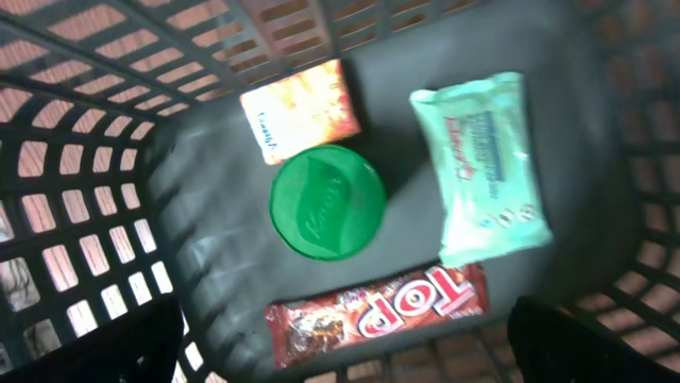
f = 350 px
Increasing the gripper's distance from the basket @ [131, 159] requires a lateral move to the right.
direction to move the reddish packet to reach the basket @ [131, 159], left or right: left
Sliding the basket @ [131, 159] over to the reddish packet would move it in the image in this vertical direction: down.
